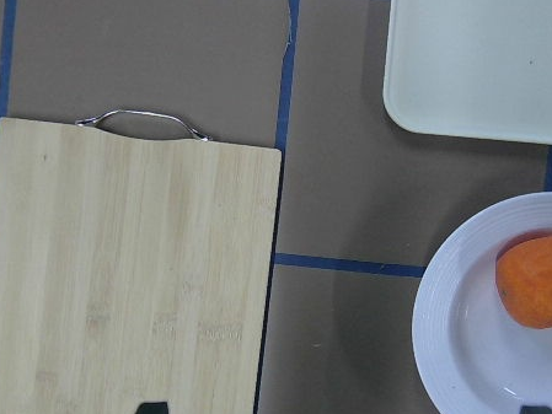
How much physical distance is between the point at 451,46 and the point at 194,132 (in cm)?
23.9

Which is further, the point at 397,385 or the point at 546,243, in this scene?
the point at 397,385

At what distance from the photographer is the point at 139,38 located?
50.7 cm

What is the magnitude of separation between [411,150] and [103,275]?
29.5cm

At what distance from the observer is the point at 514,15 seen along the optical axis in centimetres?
50.5

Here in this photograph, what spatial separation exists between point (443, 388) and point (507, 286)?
10.5 centimetres

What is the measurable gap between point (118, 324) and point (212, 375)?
9.5 centimetres

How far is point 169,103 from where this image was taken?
20.03 inches

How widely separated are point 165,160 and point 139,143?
0.088 ft

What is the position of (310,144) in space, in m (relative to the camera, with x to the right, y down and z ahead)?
(0.031, -0.056, 0.508)

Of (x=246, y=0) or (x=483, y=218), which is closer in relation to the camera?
(x=483, y=218)

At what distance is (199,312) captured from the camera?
0.51 meters

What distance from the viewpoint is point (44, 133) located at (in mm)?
504

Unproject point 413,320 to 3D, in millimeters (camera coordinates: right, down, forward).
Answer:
(117, 96, 478)

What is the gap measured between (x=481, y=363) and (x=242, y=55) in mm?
347

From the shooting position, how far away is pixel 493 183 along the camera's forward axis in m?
0.51

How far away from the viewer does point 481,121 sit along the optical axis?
0.51 m

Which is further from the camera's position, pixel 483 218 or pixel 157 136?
pixel 157 136

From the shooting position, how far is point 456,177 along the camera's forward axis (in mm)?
510

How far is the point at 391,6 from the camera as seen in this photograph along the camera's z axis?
50.1 cm

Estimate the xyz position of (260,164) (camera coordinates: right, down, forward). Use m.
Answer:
(-0.014, -0.038, 0.502)
